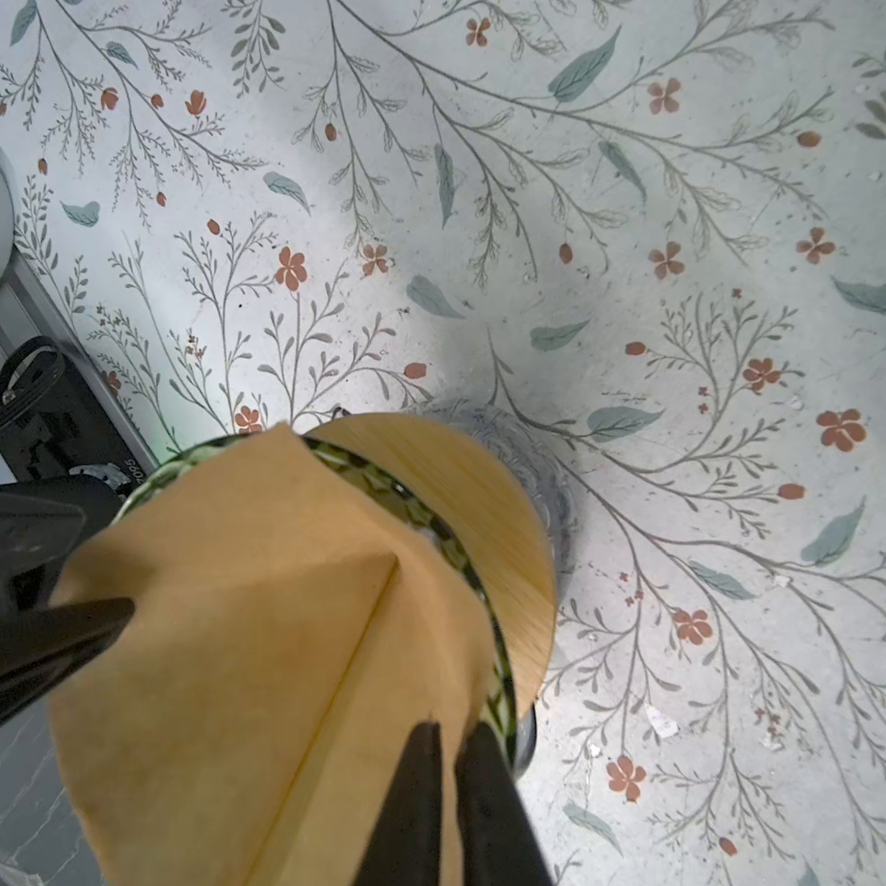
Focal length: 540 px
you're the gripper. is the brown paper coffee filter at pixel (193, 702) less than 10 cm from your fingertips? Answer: Yep.
